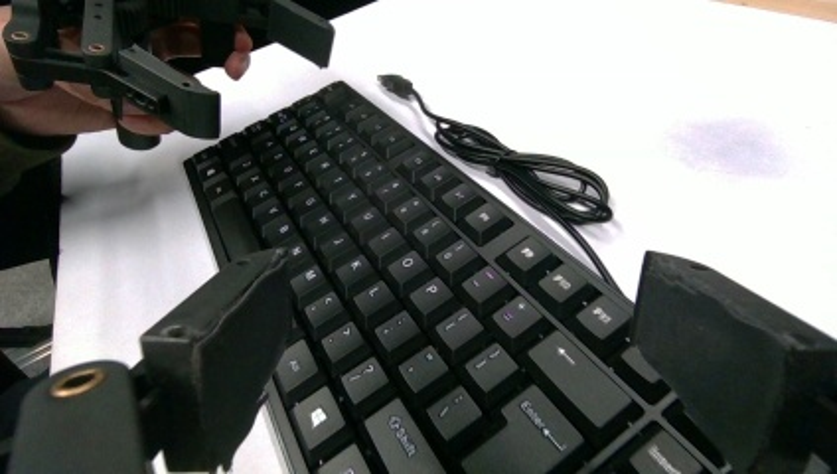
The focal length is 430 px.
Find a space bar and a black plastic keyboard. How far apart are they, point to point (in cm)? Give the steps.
Space bar: pixel (233, 228), depth ≈ 23.0 cm
Black plastic keyboard: pixel (462, 366), depth ≈ 14.8 cm
Offset in the image plane ≈ 12.5 cm
Depth offset = 23.0 - 14.8 = 8.2 cm
Straight-line distance = sqrt(offset in the image plane^2 + depth offset^2) = sqrt(12.5^2 + 8.2^2) = 14.9 cm
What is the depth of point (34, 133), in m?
0.253
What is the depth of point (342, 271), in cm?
18.9
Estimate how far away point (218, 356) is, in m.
0.064
